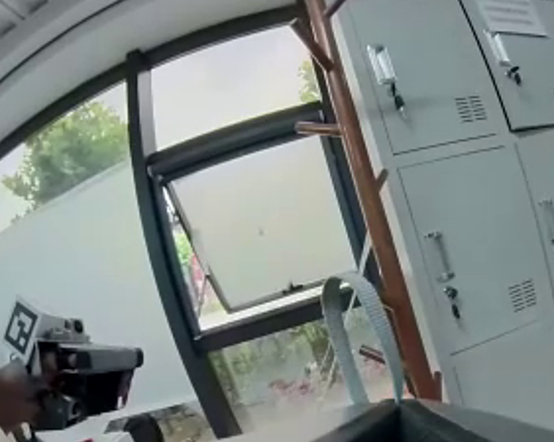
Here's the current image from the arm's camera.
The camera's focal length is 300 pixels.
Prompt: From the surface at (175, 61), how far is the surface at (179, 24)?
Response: 0.22 metres.

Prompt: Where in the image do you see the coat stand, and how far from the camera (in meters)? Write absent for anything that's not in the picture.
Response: (372, 207), 0.43 metres

